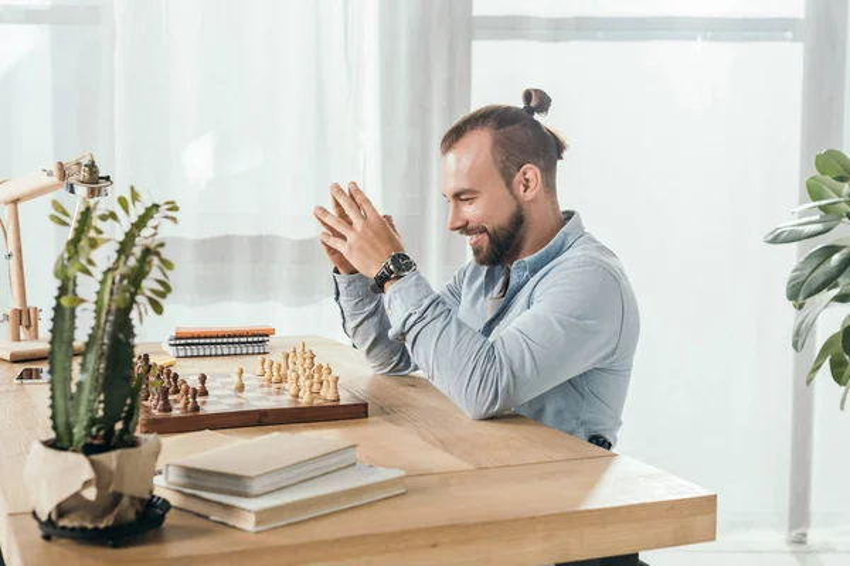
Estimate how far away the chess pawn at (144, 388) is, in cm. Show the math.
Edges: (145, 373), (144, 401)
True size ≈ 4.5 cm
Size in pixels = √((145 − 144)² + (401 − 373)²) = 28 px
Focal length ≈ 1050 px
Depth = focal length × true size ÷ size in pixels = 1050 × 4.5 ÷ 28 = 168.8 cm
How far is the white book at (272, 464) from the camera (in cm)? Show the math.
Edges: (176, 486), (350, 442)
True size ≈ 20.4 cm
Size in pixels = √((350 − 176)² + (486 − 442)²) = 179 px
Depth = focal length × true size ÷ size in pixels = 1050 × 20.4 ÷ 179 = 119.7 cm
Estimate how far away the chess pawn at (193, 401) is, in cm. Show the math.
Edges: (193, 387), (193, 412)
True size ≈ 3.9 cm
Size in pixels = 412 − 387 = 25 px
Depth = focal length × true size ÷ size in pixels = 1050 × 3.9 ÷ 25 = 163.8 cm
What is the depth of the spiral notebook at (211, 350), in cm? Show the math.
Edges: (168, 351), (269, 349)
True size ≈ 22.4 cm
Size in pixels = √((269 − 168)² + (351 − 349)²) = 101 px
Depth = focal length × true size ÷ size in pixels = 1050 × 22.4 ÷ 101 = 232.9 cm
